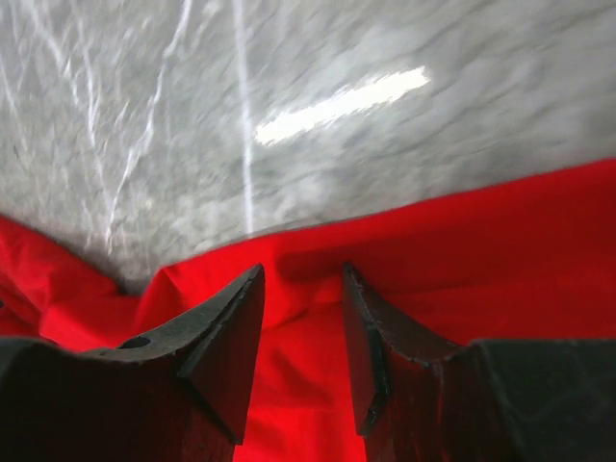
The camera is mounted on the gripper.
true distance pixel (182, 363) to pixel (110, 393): 2.0 cm.
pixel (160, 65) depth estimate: 16.4 cm.
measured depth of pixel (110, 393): 4.7 cm.
